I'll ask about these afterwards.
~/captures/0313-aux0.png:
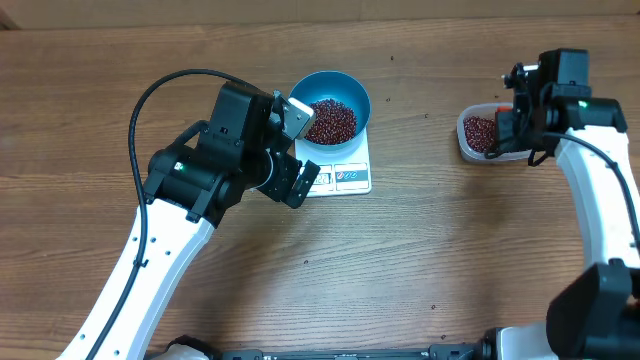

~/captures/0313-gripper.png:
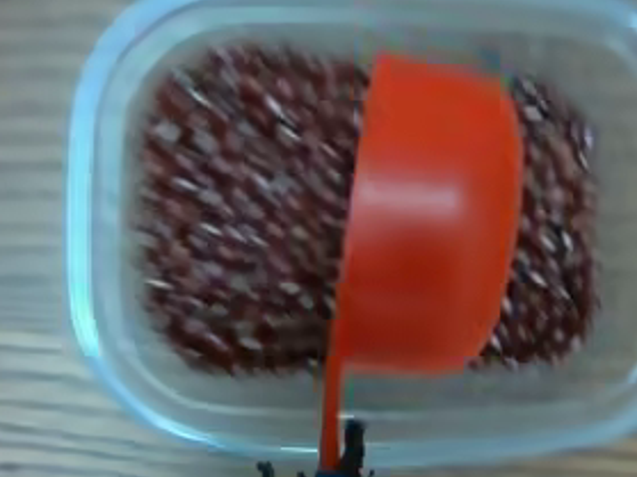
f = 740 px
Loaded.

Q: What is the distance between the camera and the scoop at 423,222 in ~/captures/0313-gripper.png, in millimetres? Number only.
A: 134
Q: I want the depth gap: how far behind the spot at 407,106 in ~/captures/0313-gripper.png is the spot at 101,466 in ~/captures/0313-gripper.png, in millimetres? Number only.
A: 104
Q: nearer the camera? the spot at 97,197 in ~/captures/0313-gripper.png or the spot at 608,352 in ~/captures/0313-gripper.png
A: spot at 97,197 in ~/captures/0313-gripper.png
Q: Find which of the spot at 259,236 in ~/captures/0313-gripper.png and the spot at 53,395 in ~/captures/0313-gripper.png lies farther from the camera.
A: spot at 53,395 in ~/captures/0313-gripper.png
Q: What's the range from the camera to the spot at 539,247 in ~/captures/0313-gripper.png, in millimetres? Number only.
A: 222
